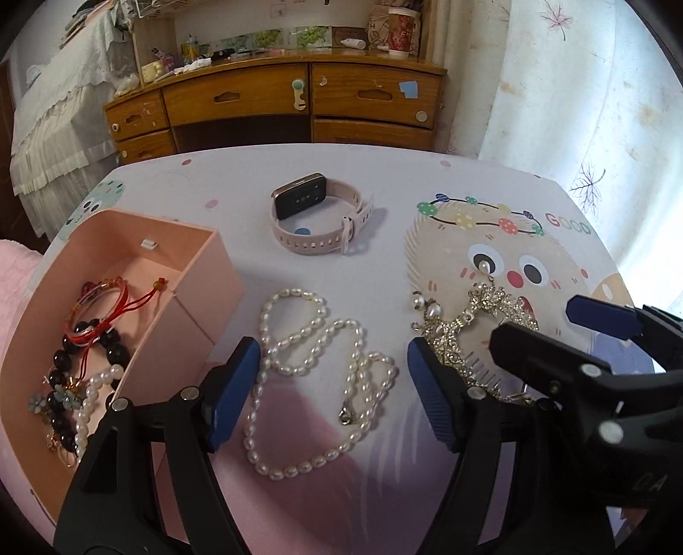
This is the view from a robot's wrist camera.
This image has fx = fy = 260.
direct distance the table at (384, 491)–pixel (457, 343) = 83mm
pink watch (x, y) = (320, 218)
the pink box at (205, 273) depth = 107mm
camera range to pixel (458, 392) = 74mm
